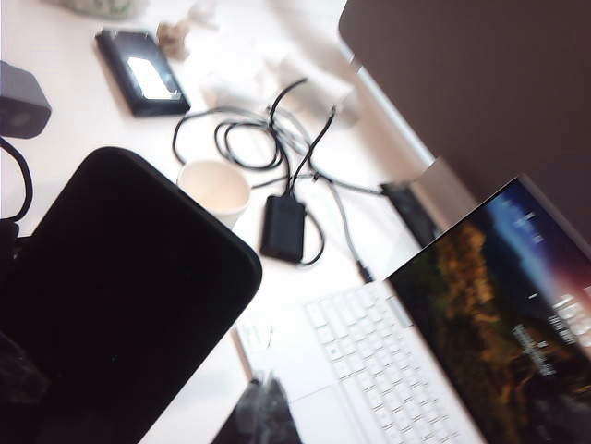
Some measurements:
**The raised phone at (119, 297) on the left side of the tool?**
Yes

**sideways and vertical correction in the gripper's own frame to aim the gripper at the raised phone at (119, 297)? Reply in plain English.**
To line the gripper up with the raised phone at (119, 297) in its own frame, it should move 6.1 cm to the left and 2.7 cm down.

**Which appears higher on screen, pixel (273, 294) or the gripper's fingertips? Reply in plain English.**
In the photo, pixel (273, 294) appears higher than the gripper's fingertips.

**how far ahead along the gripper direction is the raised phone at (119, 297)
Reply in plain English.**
For the fingertips to be even with the raised phone at (119, 297), the arm must advance 5.8 cm.

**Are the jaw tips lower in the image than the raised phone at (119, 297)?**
Yes.

